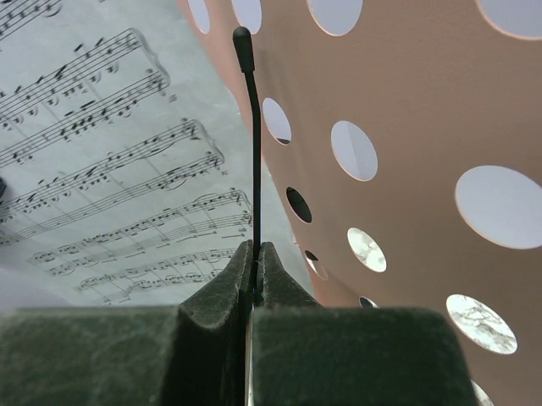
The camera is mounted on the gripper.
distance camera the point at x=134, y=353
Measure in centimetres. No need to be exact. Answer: Approx. 3 cm.
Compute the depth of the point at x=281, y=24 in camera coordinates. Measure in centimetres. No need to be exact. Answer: Approx. 10 cm.
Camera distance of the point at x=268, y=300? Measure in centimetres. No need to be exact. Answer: Approx. 8 cm.
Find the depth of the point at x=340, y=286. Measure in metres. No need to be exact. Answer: Approx. 0.17 m.
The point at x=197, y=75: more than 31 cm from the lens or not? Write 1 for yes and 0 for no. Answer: 0
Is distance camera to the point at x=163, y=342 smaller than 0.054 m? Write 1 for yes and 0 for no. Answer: 1
